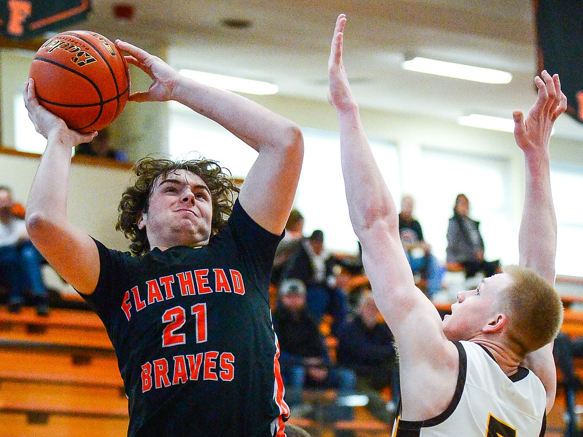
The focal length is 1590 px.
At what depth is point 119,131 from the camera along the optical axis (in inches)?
817

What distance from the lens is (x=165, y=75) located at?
4.97 metres

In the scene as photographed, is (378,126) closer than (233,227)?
No

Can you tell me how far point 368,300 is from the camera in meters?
15.6

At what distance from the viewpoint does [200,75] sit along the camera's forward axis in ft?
76.9

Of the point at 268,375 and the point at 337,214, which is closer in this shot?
the point at 268,375

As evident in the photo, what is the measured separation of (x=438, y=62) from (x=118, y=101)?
18232 millimetres

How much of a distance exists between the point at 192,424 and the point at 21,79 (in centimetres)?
1670

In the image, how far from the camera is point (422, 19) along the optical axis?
2054 centimetres

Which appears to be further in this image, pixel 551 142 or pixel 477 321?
pixel 551 142

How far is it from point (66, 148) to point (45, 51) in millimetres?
516

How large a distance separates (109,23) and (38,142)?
1801mm

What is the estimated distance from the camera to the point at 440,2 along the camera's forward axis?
65.1ft

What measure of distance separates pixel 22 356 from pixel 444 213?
1666cm

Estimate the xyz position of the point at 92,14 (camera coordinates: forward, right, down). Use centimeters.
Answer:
(2014, -252, -258)

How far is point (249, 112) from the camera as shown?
4.81 metres

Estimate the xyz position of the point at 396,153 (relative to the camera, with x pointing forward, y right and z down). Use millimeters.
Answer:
(28264, 1855, -1159)

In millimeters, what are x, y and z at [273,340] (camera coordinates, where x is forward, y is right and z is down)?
(4784, -54, 368)

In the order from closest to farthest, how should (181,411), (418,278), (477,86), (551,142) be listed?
(181,411) < (418,278) < (477,86) < (551,142)

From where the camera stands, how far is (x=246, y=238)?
4887 millimetres

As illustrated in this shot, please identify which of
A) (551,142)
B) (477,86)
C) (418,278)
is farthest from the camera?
(551,142)

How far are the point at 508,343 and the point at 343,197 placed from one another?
72.6ft

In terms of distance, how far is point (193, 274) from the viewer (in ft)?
15.5
